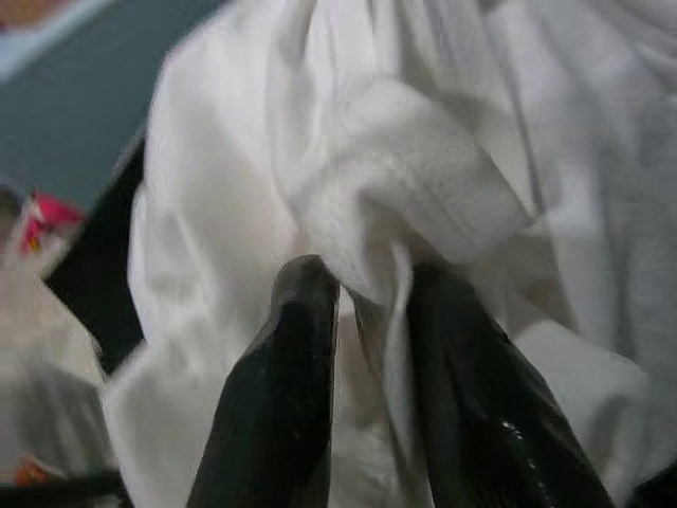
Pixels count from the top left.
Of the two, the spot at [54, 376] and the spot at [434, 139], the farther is the spot at [54, 376].
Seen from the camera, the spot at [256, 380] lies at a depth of 6.2 cm.
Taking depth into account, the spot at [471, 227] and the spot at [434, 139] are 1.7 cm apart.
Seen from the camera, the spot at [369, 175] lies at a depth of 7.1 cm.
